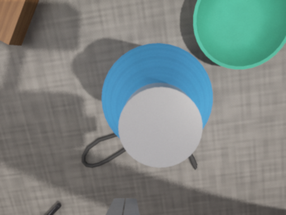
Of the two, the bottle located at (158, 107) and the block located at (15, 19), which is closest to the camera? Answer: bottle
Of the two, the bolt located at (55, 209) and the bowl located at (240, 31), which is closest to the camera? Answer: bowl
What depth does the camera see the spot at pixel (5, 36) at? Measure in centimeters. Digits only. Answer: 22.2
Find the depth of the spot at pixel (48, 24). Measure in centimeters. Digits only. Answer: 24.0
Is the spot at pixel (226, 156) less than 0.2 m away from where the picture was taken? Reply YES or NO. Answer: NO.
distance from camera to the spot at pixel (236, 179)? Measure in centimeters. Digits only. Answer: 27.1
